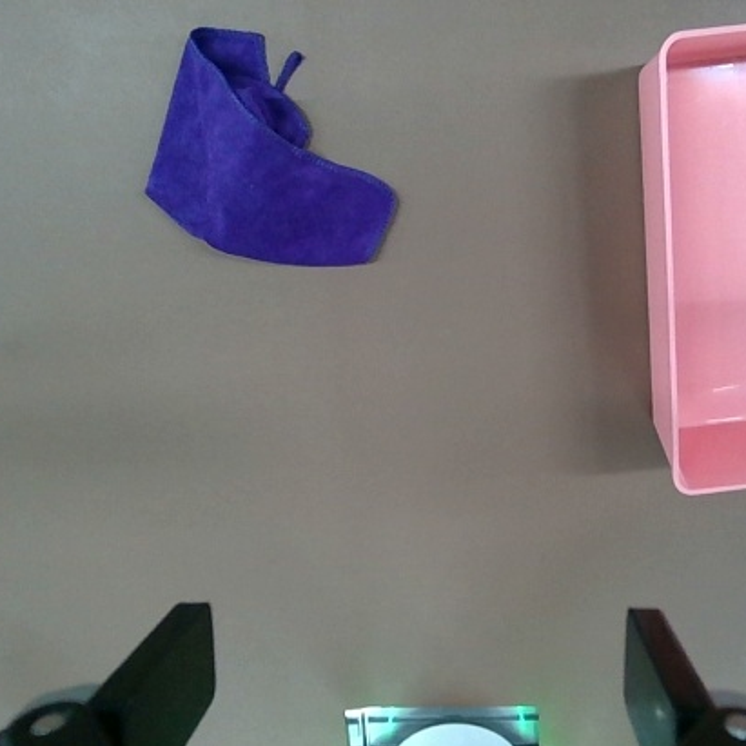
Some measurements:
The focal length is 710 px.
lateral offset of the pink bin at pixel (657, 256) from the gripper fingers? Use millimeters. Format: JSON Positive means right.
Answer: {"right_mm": 151}
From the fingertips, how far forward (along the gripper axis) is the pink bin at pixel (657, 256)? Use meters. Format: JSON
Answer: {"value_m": 0.368}
